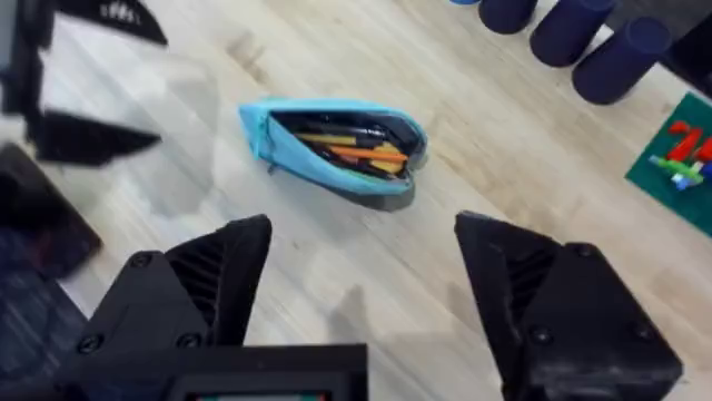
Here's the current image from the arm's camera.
Operator: Pixel (65, 70) nearer to the lens than pixel (27, 355)?
Robot: no
Operator: What distance is pixel (134, 140) from the camera at (centimetres)?
Robot: 38.5 centimeters
Operator: Tell me the distance from the viewpoint to pixel (648, 150). In centimetres, please.
Robot: 53.1 centimeters
Operator: What's the as-the-crow-flies distance from pixel (134, 140) to pixel (108, 66) (centimetres)?
Robot: 27.7 centimeters
